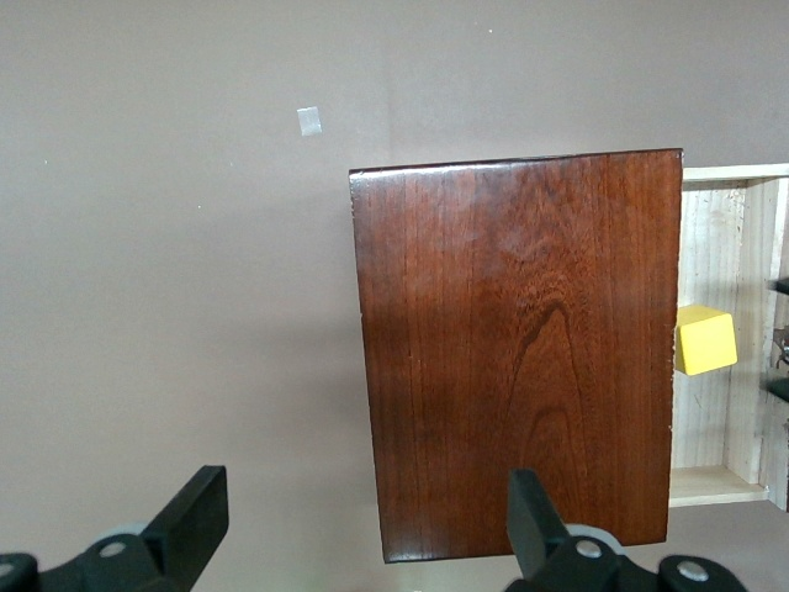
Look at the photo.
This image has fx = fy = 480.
Figure out the three-component gripper-frame offset to the yellow cube. (in cm) Count right and down and forward as positive. Answer: [28.9, -1.3, 26.9]
